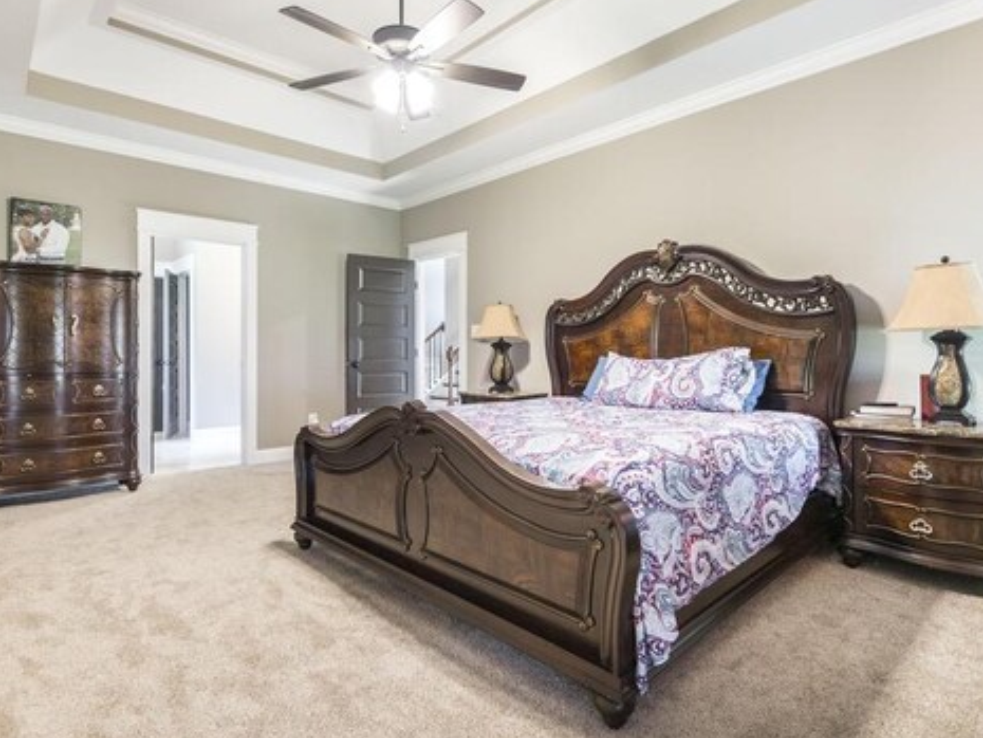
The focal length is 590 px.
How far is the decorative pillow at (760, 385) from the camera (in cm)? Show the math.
Edges: (763, 359), (752, 410)
Physical size: about 30.7 cm
Size in pixels = sqrt((763 - 752)^2 + (410 - 359)^2) = 52 px
Distance from the camera = focal length * physical size / size in pixels = 590 * 30.7 / 52 = 348.3 cm
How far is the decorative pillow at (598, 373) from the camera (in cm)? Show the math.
Edges: (611, 352), (584, 398)
Physical size: about 36.9 cm
Size in pixels = sqrt((611 - 584)^2 + (398 - 352)^2) = 53 px
Distance from the camera = focal length * physical size / size in pixels = 590 * 36.9 / 53 = 410.8 cm
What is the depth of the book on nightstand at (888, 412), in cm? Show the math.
Edges: (853, 411), (915, 415)
Physical size: about 31.6 cm
Size in pixels = sqrt((915 - 853)^2 + (415 - 411)^2) = 62 px
Distance from the camera = focal length * physical size / size in pixels = 590 * 31.6 / 62 = 300.7 cm
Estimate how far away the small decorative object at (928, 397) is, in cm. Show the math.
Edges: (926, 373), (927, 422)
Physical size: about 24.1 cm
Size in pixels = sqrt((927 - 926)^2 + (422 - 373)^2) = 49 px
Distance from the camera = focal length * physical size / size in pixels = 590 * 24.1 / 49 = 290.2 cm
